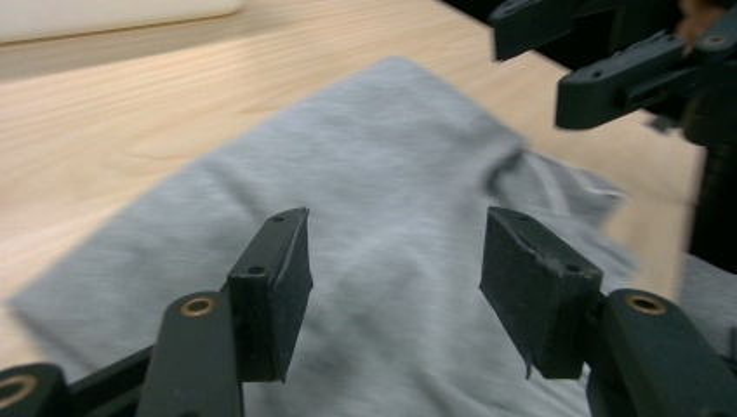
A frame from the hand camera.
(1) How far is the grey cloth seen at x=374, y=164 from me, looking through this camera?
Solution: ~7.5 in
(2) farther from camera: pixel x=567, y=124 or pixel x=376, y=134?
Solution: pixel x=376, y=134
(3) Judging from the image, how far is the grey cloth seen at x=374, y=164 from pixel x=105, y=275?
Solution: ~4.9 in
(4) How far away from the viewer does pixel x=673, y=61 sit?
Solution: ~5.1 in
